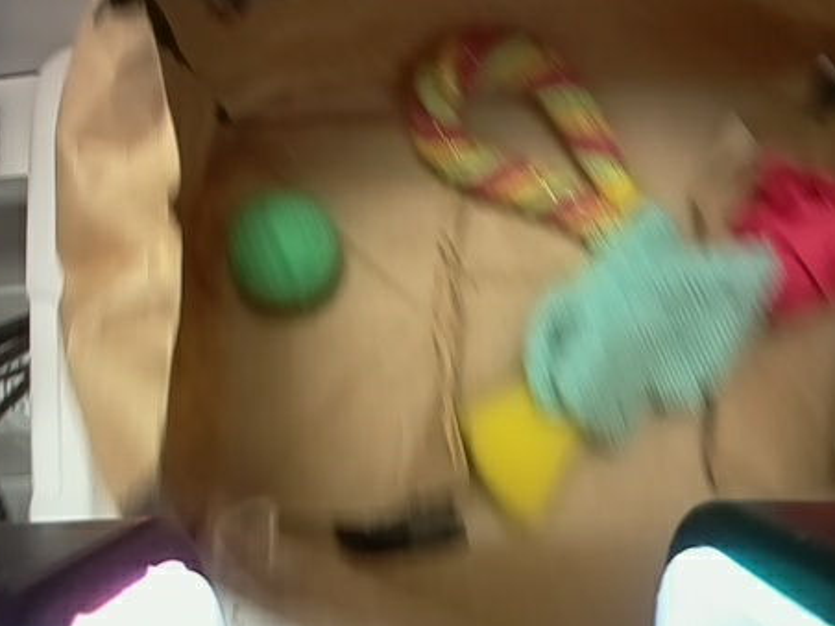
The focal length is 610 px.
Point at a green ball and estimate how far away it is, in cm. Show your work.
Position in the image: (285, 240)
Edge pixels: (285, 192), (285, 309)
Size in pixels = 309 - 192 = 117 px
Physical size: about 4.1 cm
Depth = focal length * physical size / size in pixels = 610 * 4.1 / 117 = 21.4 cm
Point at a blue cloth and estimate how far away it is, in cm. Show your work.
Position in the image: (638, 338)
Edge pixels: (574, 422), (699, 248)
Size in pixels = sqrt((699 - 574)^2 + (422 - 248)^2) = 214 px
Physical size: about 6.8 cm
Depth = focal length * physical size / size in pixels = 610 * 6.8 / 214 = 19.4 cm
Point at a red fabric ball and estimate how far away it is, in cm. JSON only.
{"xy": [819, 226], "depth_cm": 18.8}
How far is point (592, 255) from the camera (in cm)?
23.3
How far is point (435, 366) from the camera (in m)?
0.233
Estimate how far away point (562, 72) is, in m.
0.221
